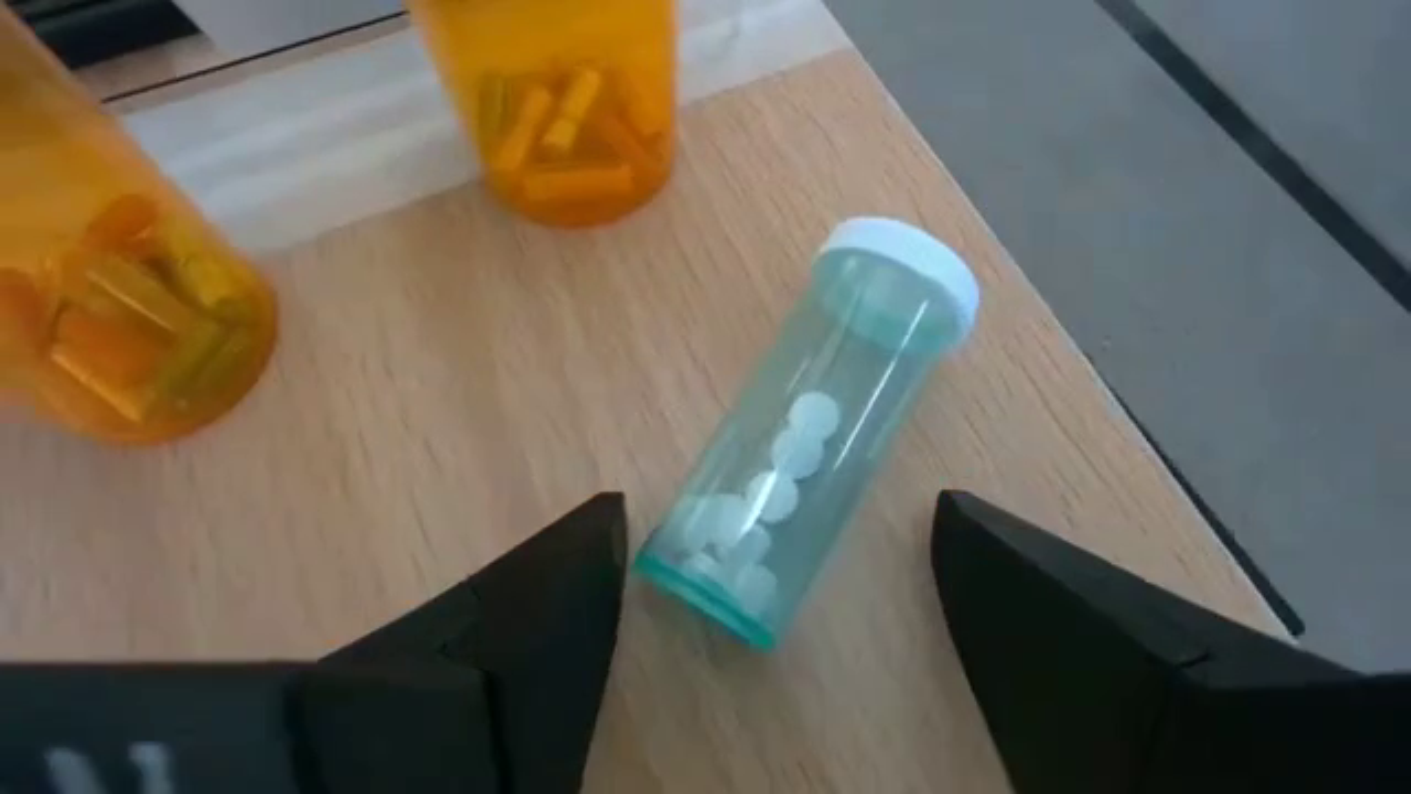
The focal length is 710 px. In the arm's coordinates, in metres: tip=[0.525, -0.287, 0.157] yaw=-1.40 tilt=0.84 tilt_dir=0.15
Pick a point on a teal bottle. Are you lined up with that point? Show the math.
Teal bottle: pixel (805, 462)
Where the gripper would land, going straight down: (784, 519)
Error right in the image: about 0.003 m
Error up in the image: about 0.007 m
Image right, in the arm's axes = (cos(yaw), sin(yaw)) = (cos(-1.40), sin(-1.40)) = (0.170, -0.985)
Image up, in the arm's axes = (-sin(yaw), cos(yaw)) = (0.985, 0.170)
Move = error right * image right + error up * image up = 0.003 * (0.170, -0.985) + 0.007 * (0.985, 0.170) = (0.007, -0.002) m
New position = tip + move = (0.525, -0.287) + (0.007, -0.002) = (0.532, -0.289) m
Length of the move = sqrt(0.007^2 + (-0.002)^2) = 0.007 m
Lined up (within 0.02 m)? 0.007 < 0.02, so yes
